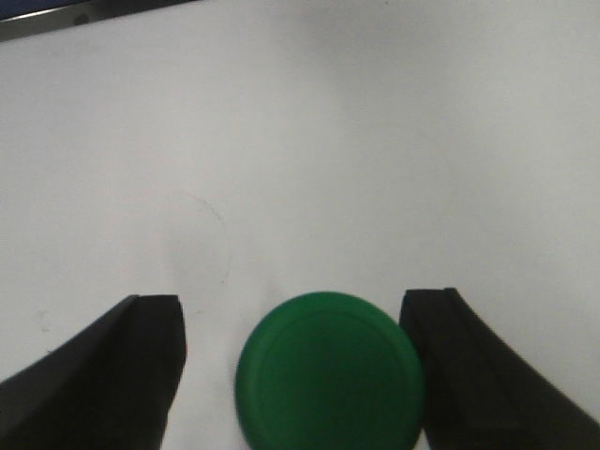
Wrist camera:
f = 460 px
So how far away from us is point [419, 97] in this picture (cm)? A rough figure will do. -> 21 cm
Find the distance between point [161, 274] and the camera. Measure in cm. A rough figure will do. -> 19 cm
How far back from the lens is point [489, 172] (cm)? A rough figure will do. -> 20 cm
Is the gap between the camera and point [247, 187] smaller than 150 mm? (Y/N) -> N
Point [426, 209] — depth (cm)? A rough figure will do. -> 20 cm
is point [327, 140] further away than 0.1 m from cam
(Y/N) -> Y
